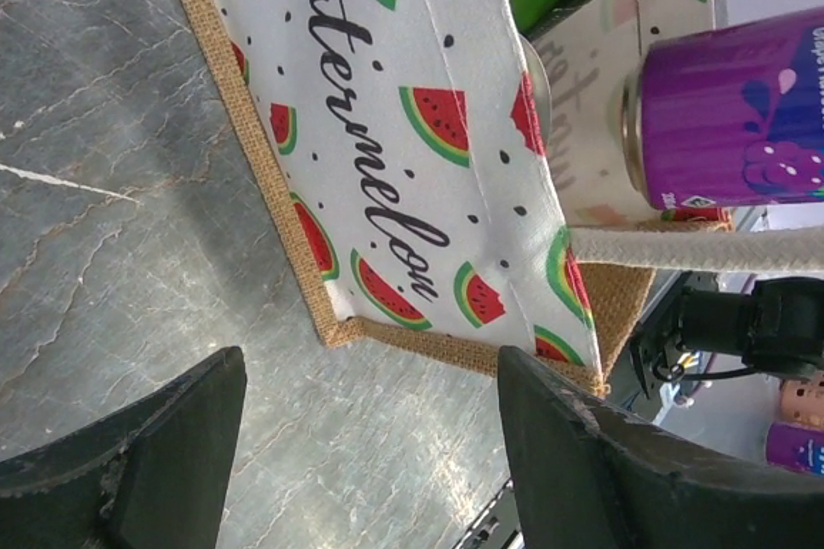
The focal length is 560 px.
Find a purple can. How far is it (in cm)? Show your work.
Position in the image: (724, 106)
Opposite edges: (721, 30), (728, 205)
Size in the image = sqrt((728 - 721)**2 + (205 - 30)**2) = 175 px
True size ~ 6.1 cm
Distance = focal length * true size / size in the image = 560 * 6.1 / 175 = 19.5 cm
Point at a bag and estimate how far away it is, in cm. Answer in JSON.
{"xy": [369, 69], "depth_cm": 18.0}
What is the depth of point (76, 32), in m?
0.210
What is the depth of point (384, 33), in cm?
16.8
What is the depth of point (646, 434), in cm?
8.8
